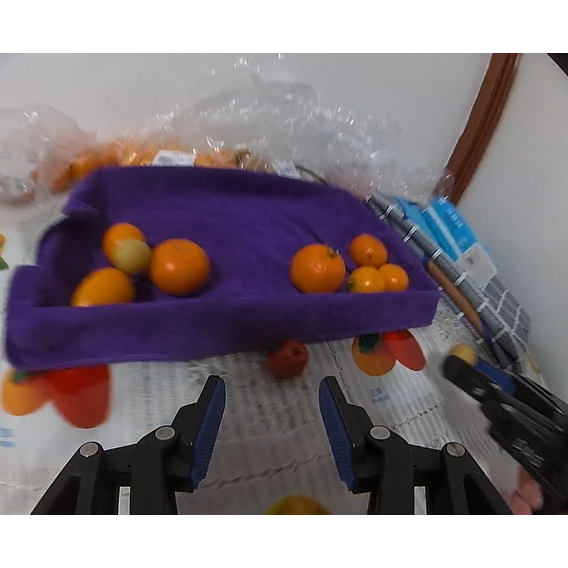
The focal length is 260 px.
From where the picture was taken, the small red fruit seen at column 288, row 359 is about 6 inches away.
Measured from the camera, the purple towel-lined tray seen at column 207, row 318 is 5 inches away.
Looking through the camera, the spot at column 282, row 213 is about 12 inches away.
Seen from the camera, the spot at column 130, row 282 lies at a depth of 5 inches.
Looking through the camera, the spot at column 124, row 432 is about 4 inches away.
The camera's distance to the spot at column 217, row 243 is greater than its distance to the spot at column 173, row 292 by 3 inches.
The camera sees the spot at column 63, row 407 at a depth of 4 inches.
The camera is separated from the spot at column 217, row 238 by 9 inches.
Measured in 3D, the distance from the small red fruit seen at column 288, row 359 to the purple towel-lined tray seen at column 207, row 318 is 2 inches.
